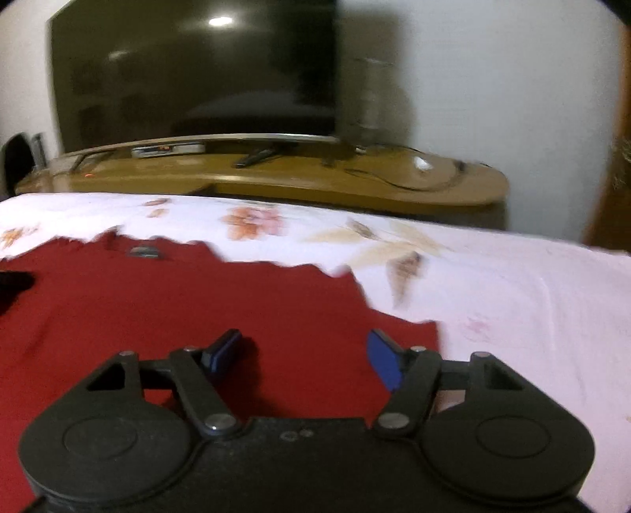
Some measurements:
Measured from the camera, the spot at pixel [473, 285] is 206 mm away.
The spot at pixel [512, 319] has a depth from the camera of 175 mm.
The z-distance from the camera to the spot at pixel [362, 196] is 555 mm.
